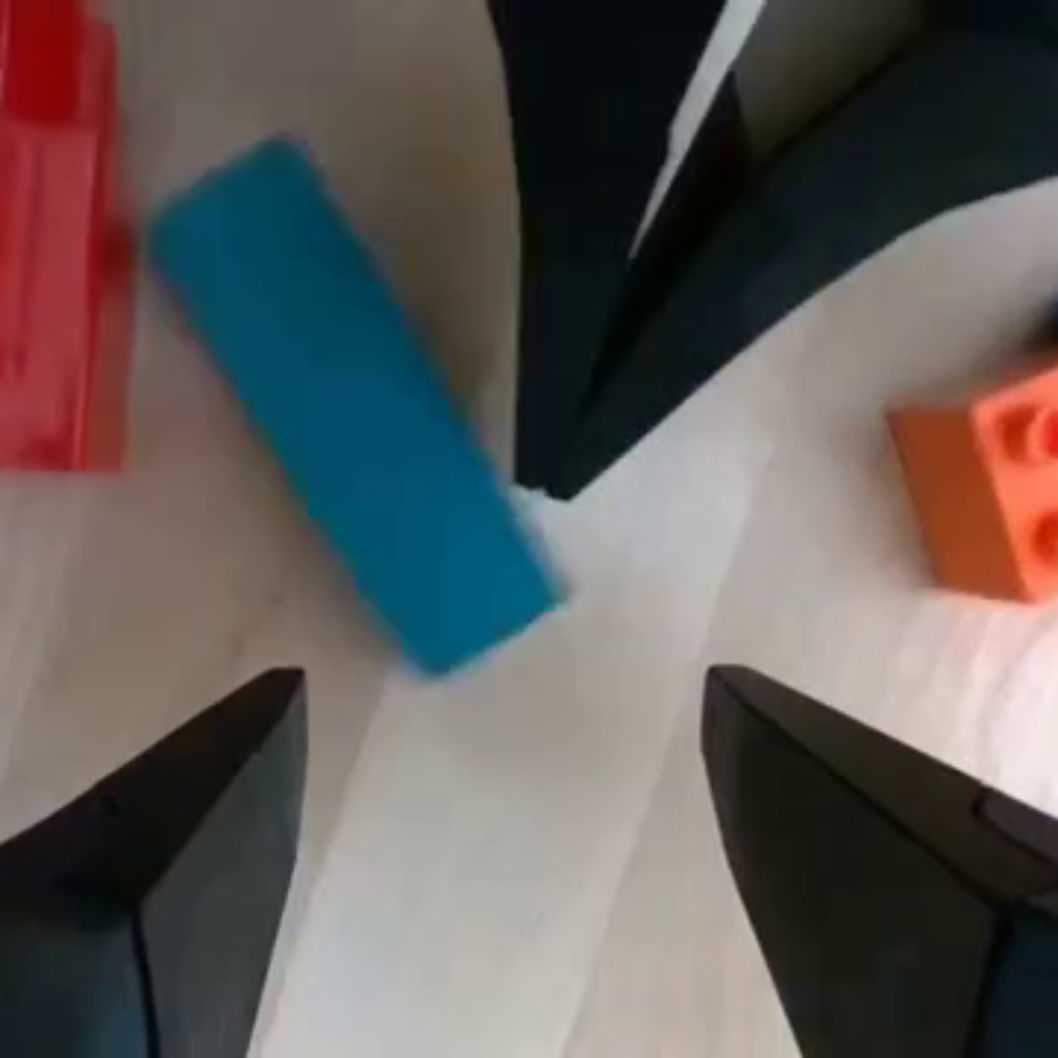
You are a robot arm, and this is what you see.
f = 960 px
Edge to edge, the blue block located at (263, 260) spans 2.3 centimeters.
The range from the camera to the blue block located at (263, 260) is 12.1 centimeters.
